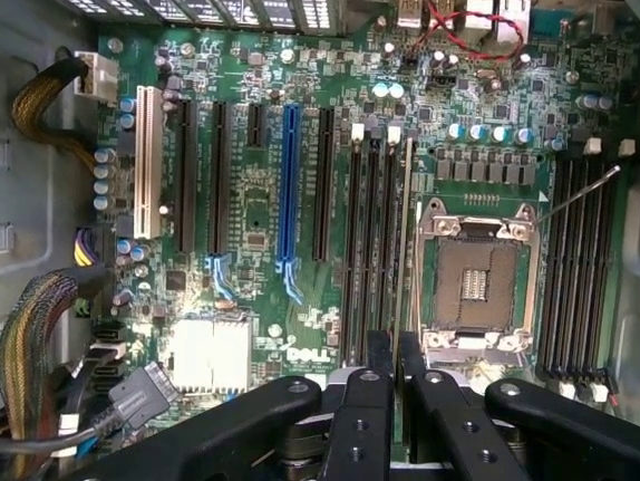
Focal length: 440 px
Query: Would pulling the processor socket to the left bring it closer to the centre of the photo?
Result: yes
Query: Relative to the processor socket, is the camera's pointing error a rightward one?
Result: no
